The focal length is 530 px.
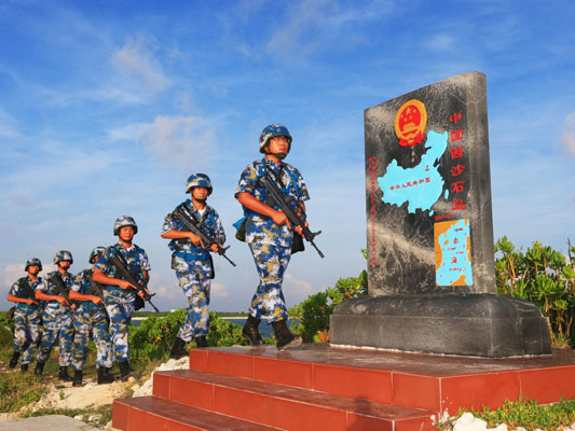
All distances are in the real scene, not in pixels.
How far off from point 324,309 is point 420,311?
382cm

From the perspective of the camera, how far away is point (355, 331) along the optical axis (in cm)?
579

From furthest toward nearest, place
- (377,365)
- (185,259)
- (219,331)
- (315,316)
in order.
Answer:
(219,331) > (315,316) > (185,259) > (377,365)

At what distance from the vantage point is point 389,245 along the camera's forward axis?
5.98 metres

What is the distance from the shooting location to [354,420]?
3.34 metres

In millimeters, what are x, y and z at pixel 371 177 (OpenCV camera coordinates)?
(1016, -462, 6333)

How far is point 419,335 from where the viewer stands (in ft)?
16.6

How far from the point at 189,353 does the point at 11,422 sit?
2070 millimetres

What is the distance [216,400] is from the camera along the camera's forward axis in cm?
488

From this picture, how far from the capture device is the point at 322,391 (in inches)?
165

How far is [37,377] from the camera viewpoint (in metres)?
9.73

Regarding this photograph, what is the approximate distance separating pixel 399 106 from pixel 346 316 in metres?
2.49

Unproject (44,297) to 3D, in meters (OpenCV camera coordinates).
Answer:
(-4.59, 1.56, 10.06)

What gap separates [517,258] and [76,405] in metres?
6.67

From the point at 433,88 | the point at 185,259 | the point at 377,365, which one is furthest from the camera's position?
the point at 185,259

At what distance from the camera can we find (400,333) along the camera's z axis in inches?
206

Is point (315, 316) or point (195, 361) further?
point (315, 316)

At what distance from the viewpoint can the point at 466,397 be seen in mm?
3456

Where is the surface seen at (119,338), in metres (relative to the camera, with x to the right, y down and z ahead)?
(-2.48, 1.82, 7.83)

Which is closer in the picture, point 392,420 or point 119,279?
point 392,420

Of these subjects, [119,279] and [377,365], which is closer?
[377,365]

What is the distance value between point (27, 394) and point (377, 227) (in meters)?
6.17

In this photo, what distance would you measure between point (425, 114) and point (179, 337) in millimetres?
4156
